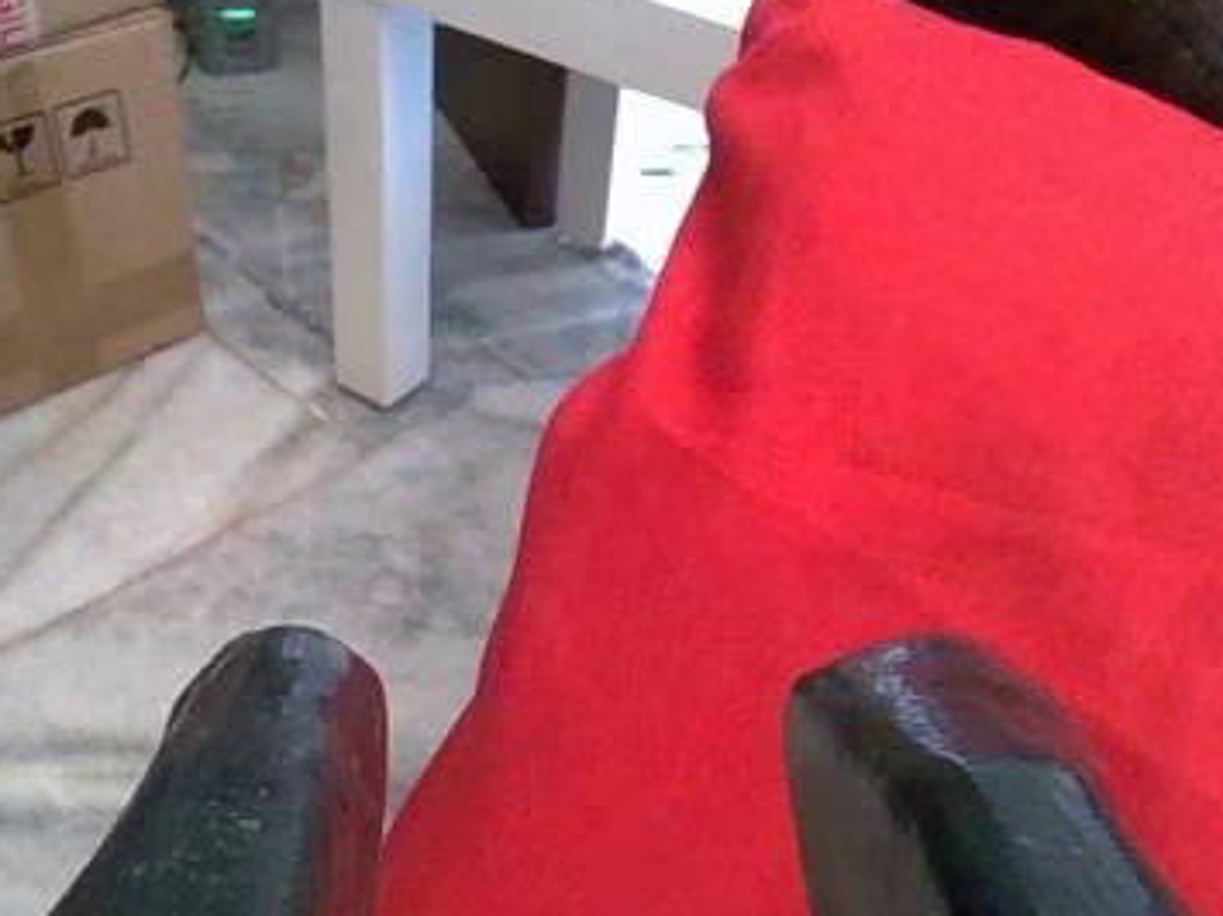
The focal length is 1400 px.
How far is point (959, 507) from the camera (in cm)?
25.3
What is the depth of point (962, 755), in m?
0.077
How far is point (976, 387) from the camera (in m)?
0.257
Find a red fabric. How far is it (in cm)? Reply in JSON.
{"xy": [1021, 363], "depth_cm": 25.4}
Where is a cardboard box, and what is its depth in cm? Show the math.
Pixel: (36, 167)
Endpoints: (21, 57), (58, 386)
Size in the image = √((58 - 21)² + (386 - 57)²) = 331 px
Real size ≈ 21.6 cm
Distance = focal length · real size / size in the image = 1400 · 21.6 / 331 = 91.4 cm
